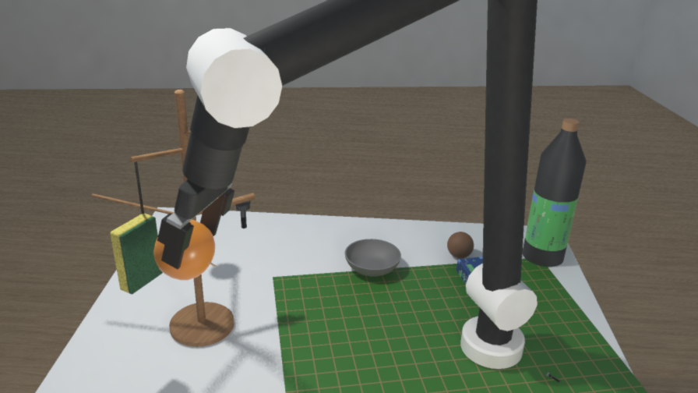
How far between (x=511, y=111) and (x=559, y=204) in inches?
18.98

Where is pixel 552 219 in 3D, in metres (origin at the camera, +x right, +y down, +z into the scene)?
(0.414, 0.047, 1.266)

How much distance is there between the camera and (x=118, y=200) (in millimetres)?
1016

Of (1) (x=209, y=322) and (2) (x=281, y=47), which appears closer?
(2) (x=281, y=47)

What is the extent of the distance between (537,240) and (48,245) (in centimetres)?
204.8

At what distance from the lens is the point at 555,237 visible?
1284 mm

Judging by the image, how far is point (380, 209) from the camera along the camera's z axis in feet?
9.538

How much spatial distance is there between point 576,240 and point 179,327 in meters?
2.073

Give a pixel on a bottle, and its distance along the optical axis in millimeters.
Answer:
(555, 198), 1245 millimeters

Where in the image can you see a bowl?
(372,256)

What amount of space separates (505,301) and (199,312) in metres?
0.522

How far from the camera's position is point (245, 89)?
61.1cm

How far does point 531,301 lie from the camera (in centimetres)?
100.0

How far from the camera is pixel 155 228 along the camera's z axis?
90.3 centimetres

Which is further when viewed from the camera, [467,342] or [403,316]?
[403,316]

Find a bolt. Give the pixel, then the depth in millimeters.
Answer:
[243, 208], 1034 millimeters

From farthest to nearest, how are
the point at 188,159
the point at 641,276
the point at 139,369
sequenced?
the point at 641,276
the point at 139,369
the point at 188,159

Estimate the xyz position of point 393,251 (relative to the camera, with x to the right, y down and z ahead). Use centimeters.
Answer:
(9.2, 11.5, 130.6)

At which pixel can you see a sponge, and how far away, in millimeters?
[135,253], 880 millimeters

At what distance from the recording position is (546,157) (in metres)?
1.233

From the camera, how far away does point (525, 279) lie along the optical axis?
1.274 m
